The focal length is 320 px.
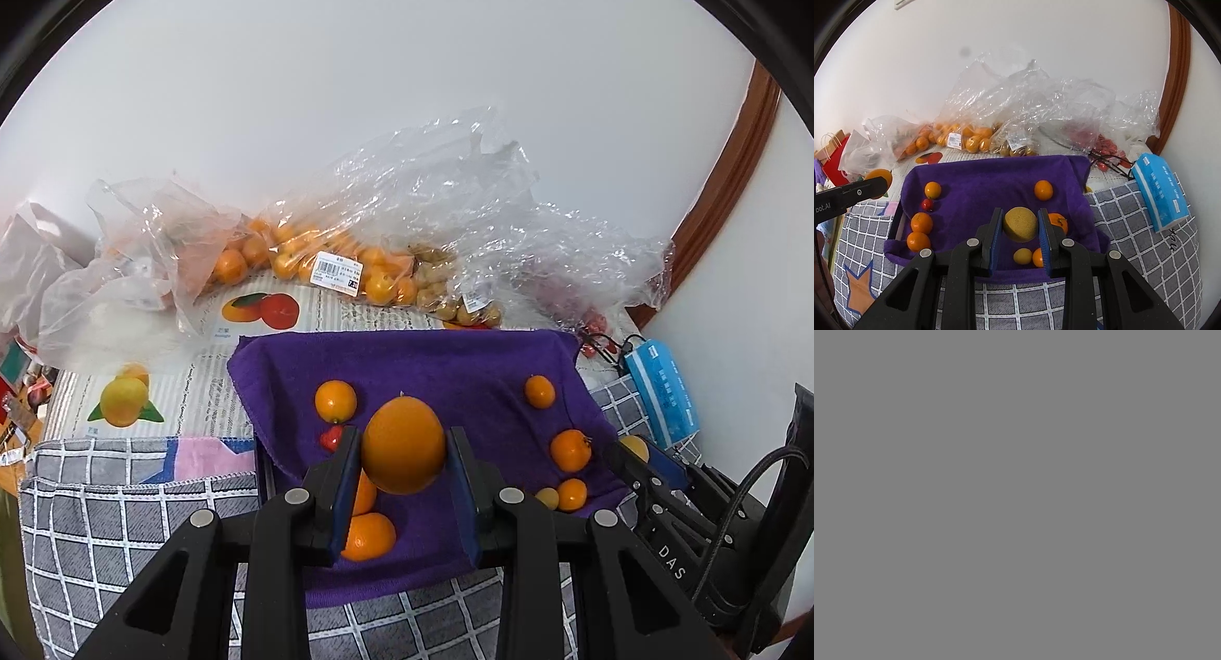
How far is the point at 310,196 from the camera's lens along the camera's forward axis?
31.3 cm

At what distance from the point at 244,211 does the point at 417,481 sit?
0.388 meters

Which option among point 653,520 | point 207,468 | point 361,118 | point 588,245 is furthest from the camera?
point 361,118

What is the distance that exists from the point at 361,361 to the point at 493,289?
17.7cm

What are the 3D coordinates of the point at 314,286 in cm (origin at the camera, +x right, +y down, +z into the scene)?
(-10.7, -5.0, 35.8)

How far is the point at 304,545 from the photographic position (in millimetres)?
60

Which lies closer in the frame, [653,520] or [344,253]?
[653,520]

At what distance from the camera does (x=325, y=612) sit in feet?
0.500

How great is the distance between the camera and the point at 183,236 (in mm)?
204

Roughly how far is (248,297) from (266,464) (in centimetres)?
19.0

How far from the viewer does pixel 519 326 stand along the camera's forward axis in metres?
0.389

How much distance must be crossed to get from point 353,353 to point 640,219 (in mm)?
561

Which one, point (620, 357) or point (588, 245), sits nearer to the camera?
point (588, 245)

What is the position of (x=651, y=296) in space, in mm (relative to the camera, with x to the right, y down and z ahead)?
(420, -67, 431)

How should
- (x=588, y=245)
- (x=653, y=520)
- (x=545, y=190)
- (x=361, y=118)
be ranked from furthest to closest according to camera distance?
(x=545, y=190), (x=361, y=118), (x=588, y=245), (x=653, y=520)

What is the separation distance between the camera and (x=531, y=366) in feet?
1.141

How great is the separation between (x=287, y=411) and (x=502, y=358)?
23.0cm

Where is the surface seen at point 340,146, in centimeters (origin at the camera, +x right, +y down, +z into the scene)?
(-7.7, -21.7, 32.6)

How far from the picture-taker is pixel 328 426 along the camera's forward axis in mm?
247

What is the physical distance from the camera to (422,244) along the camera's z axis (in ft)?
1.207

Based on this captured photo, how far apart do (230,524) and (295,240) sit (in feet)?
1.064

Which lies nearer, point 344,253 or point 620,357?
point 344,253

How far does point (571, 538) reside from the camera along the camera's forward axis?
59 millimetres
